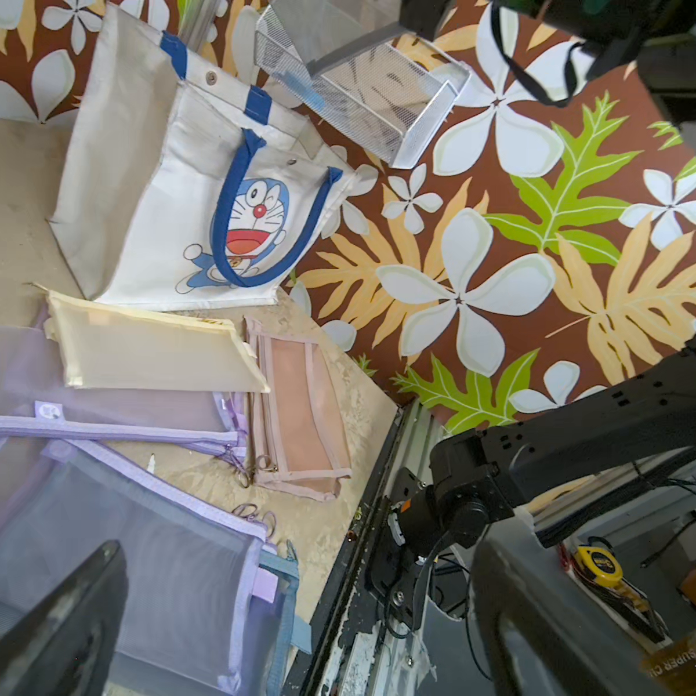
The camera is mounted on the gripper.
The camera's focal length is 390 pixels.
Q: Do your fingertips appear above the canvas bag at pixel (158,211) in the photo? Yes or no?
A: No.
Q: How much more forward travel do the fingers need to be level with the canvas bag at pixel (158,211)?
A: 33.9 centimetres.
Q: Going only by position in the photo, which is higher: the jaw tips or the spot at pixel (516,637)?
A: The jaw tips.
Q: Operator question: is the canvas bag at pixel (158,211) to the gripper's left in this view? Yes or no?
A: Yes.
